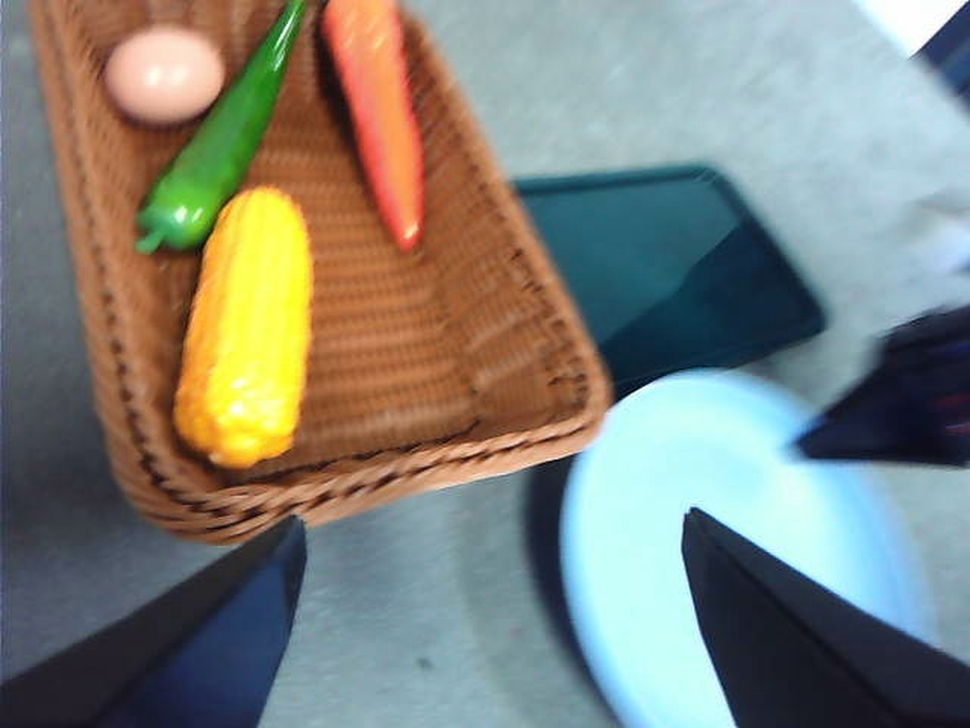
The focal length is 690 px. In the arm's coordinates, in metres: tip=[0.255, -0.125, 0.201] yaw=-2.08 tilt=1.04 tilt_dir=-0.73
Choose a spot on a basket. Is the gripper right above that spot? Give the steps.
Basket: at (500, 381)
Spot straight below the gripper: (335, 719)
Offset right in the image ~ 0.056 m
Offset up in the image ~ 0.148 m
Image right, in the arm's axes = (cos(yaw), sin(yaw)) = (cos(-2.08), sin(-2.08)) = (-0.487, -0.873)
Image up, in the arm's axes = (-sin(yaw), cos(yaw)) = (0.873, -0.487)
Move = offset right * image right + offset up * image up = 0.056 * (-0.487, -0.873) + 0.148 * (0.873, -0.487) = (0.102, -0.121) m
Target = tip + move = (0.255, -0.125) + (0.102, -0.121) = (0.357, -0.246) m
Distance to move = sqrt(0.102**2 + (-0.121)**2) = 0.158 m
Lined up (within 0.02 m)? 0.158 >= 0.02, so no
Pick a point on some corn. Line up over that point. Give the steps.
Corn: at (246, 325)
Spot straight below the gripper: (335, 719)
Offset right in the image ~ -0.062 m
Offset up in the image ~ 0.123 m
Image right, in the arm's axes = (cos(yaw), sin(yaw)) = (cos(-2.08), sin(-2.08)) = (-0.487, -0.873)
Image up, in the arm's axes = (-sin(yaw), cos(yaw)) = (0.873, -0.487)
Move = offset right * image right + offset up * image up = -0.062 * (-0.487, -0.873) + 0.123 * (0.873, -0.487) = (0.138, -0.006) m
Target = tip + move = (0.255, -0.125) + (0.138, -0.006) = (0.393, -0.131) m
Distance to move = sqrt(0.138**2 + (-0.006)**2) = 0.138 m
Already lined up (within 0.02 m)? 0.138 >= 0.02, so no
